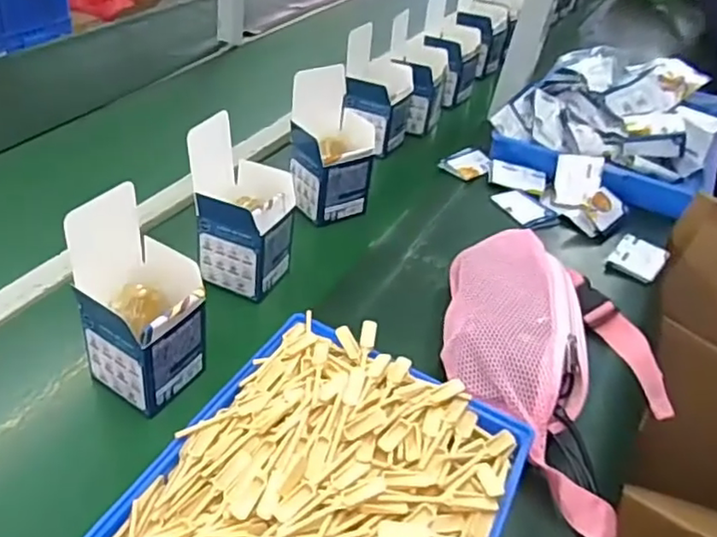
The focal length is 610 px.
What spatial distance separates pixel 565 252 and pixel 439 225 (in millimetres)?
156

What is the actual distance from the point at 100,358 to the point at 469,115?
37.97 inches

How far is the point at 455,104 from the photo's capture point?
1.161 meters

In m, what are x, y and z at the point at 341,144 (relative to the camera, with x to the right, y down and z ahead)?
(-0.027, -0.165, 0.816)

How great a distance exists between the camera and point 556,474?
543 mm

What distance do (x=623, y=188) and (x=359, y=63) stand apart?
1.352 feet

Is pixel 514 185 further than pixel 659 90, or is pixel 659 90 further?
pixel 659 90

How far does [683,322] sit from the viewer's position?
0.988 meters

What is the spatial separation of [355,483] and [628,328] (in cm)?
37.9

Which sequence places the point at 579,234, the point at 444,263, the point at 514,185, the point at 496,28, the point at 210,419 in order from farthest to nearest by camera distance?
the point at 496,28 → the point at 514,185 → the point at 579,234 → the point at 444,263 → the point at 210,419

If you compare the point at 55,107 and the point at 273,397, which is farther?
the point at 55,107

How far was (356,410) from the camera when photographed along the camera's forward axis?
51.9 cm

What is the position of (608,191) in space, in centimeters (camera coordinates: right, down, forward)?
(32.0, -10.5, 89.3)

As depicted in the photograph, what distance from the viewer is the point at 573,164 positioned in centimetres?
91.8

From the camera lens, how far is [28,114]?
43.01 inches

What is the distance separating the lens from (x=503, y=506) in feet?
1.608

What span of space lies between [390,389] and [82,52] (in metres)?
1.025

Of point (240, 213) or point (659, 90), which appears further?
point (659, 90)

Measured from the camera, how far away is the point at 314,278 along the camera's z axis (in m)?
0.853

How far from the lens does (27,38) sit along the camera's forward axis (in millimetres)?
2202

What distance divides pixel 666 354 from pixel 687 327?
0.077 metres

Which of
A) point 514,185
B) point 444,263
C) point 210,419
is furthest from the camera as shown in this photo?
point 514,185

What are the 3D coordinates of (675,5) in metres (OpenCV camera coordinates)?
(0.864, -0.746, 1.901)
